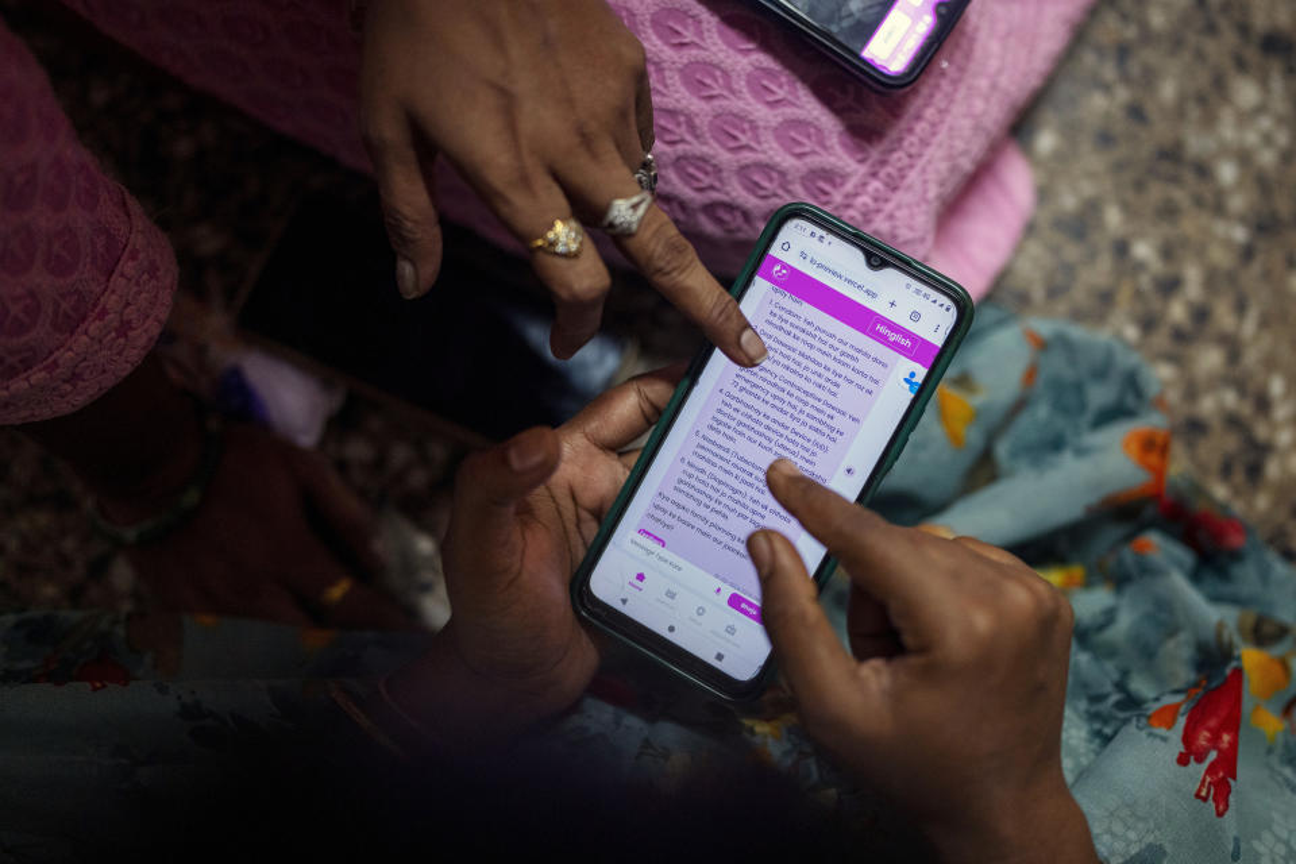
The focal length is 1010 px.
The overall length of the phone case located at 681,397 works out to 145 millimeters.
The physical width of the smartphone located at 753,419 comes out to 66 millimeters.
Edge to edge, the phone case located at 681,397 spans 68 millimeters.
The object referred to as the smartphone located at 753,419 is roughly 144 millimeters long.
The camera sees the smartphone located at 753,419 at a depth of 309 millimeters.
